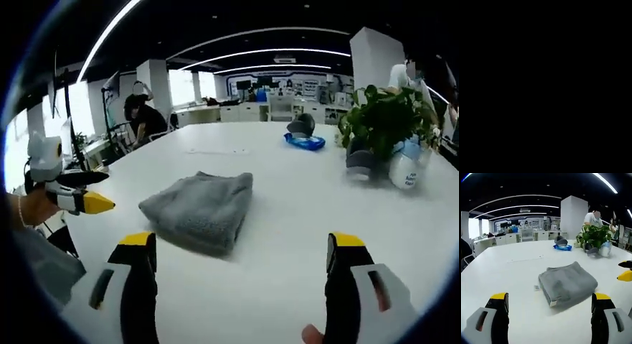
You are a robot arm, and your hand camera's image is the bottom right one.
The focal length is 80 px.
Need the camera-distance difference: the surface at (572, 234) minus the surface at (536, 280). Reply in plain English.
The depth gap between the surface at (536, 280) and the farther surface at (572, 234) is 262.7 cm.

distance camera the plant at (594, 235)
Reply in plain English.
The plant at (594, 235) appears at a camera distance of 54.9 cm.

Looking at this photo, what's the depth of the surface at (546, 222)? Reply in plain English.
The camera is separated from the surface at (546, 222) by 329.8 cm.

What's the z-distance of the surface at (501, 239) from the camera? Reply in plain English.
In this image, the depth of the surface at (501, 239) is roughly 230.4 cm.

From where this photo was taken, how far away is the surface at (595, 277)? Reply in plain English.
The distance between the lens and the surface at (595, 277) is 30.3 cm.

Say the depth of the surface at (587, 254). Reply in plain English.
The surface at (587, 254) sits 57.1 cm from the camera.

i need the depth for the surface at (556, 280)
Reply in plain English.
The distance from the camera to the surface at (556, 280) is 25.4 cm.

